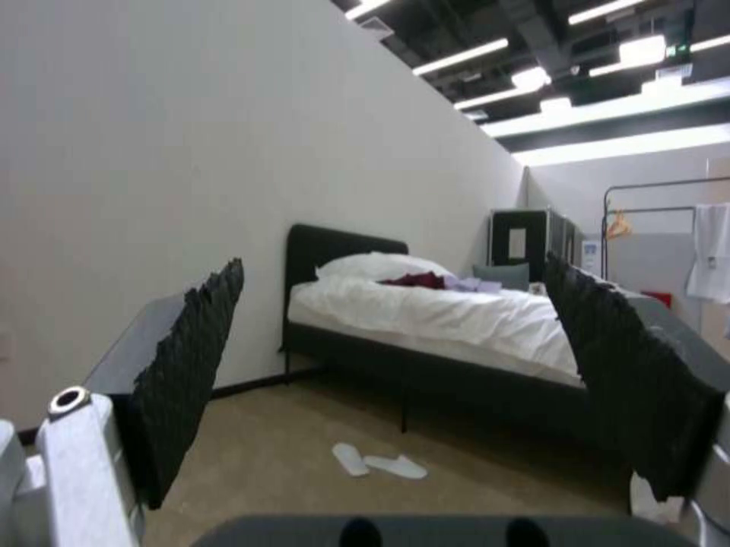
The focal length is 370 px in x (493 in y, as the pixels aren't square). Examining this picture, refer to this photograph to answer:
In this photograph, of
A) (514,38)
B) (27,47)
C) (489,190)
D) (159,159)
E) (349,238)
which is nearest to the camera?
(27,47)

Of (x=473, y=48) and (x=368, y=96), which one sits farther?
(x=473, y=48)

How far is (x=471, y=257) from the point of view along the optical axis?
4.593 meters

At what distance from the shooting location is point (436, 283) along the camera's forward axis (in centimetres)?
213.1

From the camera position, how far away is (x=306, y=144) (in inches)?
98.79

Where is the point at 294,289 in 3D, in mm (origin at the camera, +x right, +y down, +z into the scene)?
(-463, 73, 2405)

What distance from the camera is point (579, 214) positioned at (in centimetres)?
538.9

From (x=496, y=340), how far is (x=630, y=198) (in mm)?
4485

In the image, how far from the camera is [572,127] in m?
6.914

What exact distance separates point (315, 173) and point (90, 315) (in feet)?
4.761

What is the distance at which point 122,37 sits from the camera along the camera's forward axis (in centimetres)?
167.3

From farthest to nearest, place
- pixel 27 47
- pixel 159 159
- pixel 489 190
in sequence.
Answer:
1. pixel 489 190
2. pixel 159 159
3. pixel 27 47

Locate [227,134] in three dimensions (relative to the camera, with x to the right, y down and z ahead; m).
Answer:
(-0.777, -0.590, 2.074)

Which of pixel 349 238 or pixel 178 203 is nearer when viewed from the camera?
pixel 178 203

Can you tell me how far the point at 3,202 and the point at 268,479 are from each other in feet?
4.203

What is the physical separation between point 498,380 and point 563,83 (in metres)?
6.825

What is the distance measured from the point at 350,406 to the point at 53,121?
1.695 meters

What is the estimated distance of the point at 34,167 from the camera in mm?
1466

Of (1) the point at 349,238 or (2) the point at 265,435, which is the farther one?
(1) the point at 349,238

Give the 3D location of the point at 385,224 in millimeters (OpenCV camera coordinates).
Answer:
(164, -323, 3216)

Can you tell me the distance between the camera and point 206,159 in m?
1.990

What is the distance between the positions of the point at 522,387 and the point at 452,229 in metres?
2.845

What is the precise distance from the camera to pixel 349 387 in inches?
97.61
